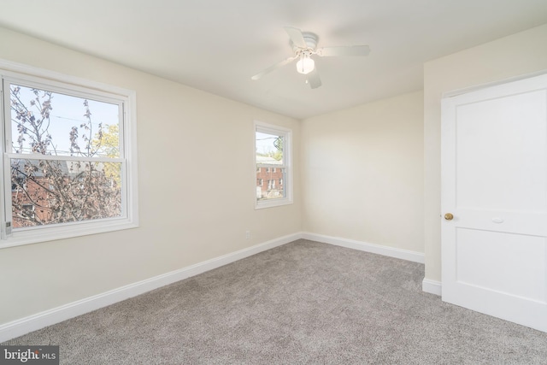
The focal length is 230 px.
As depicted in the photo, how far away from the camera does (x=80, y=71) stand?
2227 mm

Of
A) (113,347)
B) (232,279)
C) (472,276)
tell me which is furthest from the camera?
(232,279)

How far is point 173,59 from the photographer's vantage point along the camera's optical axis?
2.37m

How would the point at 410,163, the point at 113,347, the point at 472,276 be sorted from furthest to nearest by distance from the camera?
1. the point at 410,163
2. the point at 472,276
3. the point at 113,347

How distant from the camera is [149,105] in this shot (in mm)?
2693

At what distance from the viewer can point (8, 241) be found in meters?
1.89

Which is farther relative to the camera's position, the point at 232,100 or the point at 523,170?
the point at 232,100

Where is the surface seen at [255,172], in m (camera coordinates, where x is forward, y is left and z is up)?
(3.94, 0.31, 0.17)

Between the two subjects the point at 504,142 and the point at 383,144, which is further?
the point at 383,144

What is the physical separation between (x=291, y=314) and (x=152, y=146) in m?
2.36

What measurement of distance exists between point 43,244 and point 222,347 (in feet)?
5.91

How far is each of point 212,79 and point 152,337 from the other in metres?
2.71

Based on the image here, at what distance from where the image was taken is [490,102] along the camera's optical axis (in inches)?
82.2

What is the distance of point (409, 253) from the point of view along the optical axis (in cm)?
347

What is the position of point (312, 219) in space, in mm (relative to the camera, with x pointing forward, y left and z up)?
(4719, -793, -750)

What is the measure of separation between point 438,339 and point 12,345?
10.8 ft

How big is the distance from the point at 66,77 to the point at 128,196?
1242 mm

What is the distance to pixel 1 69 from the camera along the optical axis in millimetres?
1865

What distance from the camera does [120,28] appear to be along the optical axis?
1878 millimetres

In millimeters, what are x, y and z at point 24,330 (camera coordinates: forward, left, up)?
(1910, 2057, -1221)

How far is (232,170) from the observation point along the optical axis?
11.8 feet

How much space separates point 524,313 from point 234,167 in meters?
3.46

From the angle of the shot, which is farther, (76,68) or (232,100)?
(232,100)
